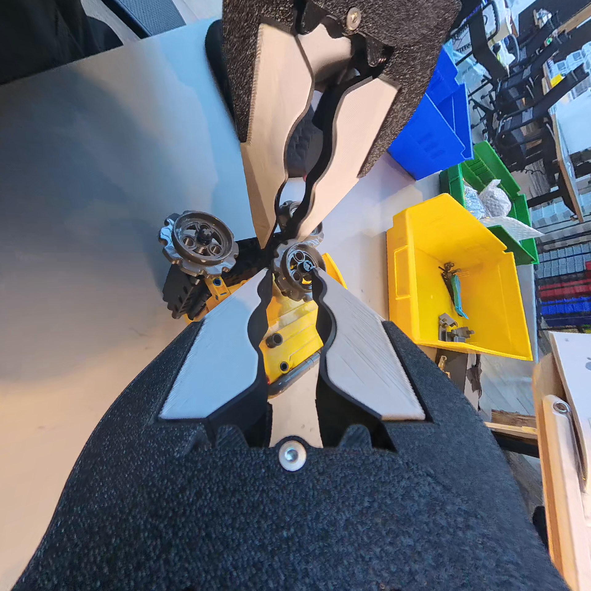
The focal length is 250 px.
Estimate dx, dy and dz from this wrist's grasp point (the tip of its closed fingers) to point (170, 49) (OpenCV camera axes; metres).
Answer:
(-0.128, -0.236, 0.100)

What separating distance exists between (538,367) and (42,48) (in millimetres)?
551

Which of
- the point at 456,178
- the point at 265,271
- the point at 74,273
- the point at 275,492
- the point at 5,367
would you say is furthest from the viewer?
the point at 456,178

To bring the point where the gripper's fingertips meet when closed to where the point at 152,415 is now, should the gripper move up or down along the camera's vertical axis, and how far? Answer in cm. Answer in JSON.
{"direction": "down", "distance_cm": 4.5}

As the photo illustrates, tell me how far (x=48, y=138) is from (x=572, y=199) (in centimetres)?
371.5

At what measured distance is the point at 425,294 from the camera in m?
0.462

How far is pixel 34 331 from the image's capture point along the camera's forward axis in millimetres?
160

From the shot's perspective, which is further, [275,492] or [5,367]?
[5,367]

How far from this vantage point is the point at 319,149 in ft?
0.815

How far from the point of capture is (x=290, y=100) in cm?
11.0

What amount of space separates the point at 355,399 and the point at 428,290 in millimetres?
471

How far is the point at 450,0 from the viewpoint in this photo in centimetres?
9.7

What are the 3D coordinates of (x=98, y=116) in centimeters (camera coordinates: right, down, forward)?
(-16.2, -14.7, 20.3)

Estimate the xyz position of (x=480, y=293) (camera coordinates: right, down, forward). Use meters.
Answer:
(0.390, -0.004, 0.523)

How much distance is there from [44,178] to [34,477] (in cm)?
19.5

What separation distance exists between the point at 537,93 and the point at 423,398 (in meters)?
5.218

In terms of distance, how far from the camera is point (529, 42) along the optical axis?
141.37 inches

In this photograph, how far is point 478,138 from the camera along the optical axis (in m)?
3.615

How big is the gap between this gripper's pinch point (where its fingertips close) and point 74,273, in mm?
159

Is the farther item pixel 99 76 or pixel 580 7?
pixel 580 7

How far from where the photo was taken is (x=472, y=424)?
0.061m

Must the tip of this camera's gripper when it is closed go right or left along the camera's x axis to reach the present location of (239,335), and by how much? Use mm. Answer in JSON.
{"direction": "left", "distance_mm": 20}

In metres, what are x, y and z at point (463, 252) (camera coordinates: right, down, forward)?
(0.333, -0.085, 0.493)

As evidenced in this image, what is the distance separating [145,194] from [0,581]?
10.14 inches

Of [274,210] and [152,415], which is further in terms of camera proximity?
[274,210]

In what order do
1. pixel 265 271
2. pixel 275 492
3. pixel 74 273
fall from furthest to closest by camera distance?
pixel 74 273
pixel 265 271
pixel 275 492

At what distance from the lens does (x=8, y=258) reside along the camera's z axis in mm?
159
